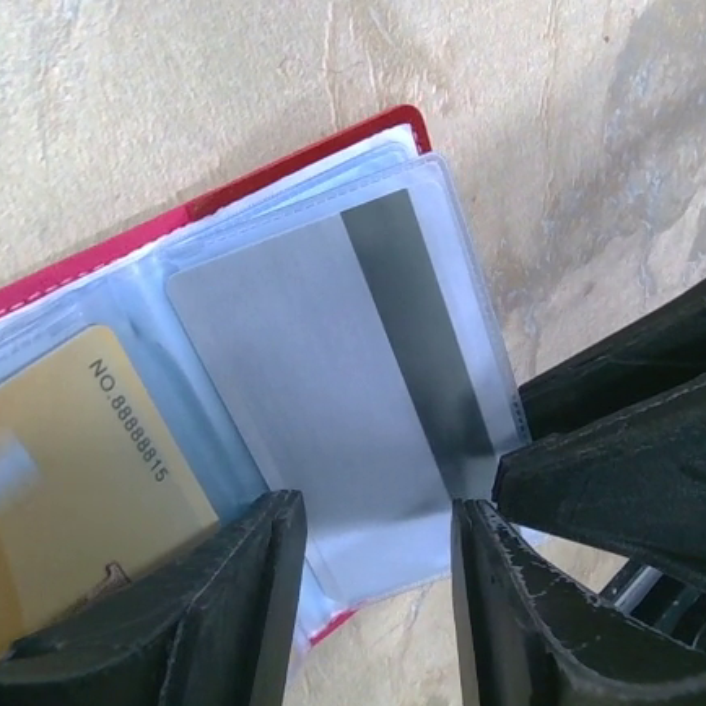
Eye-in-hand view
**How far would my fingertips travel in a straight line to get to the grey credit card at [313, 313]?
A: 1.7 inches
B: 5.3 inches
C: 2.5 inches
D: 3.6 inches**
A

**Please say distance from gripper finger tip until the yellow card at [39, 496].
A: 1.5 inches
B: 2.6 inches**
B

